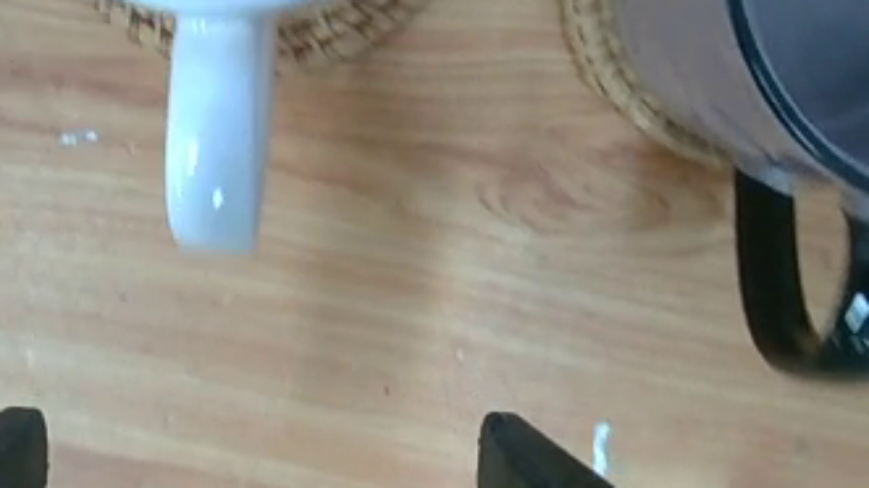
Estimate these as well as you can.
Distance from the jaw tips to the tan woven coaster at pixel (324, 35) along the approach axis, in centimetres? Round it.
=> About 12 cm, forward only.
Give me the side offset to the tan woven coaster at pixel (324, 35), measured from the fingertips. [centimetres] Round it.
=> 1 cm to the right to line up with the tan woven coaster at pixel (324, 35).
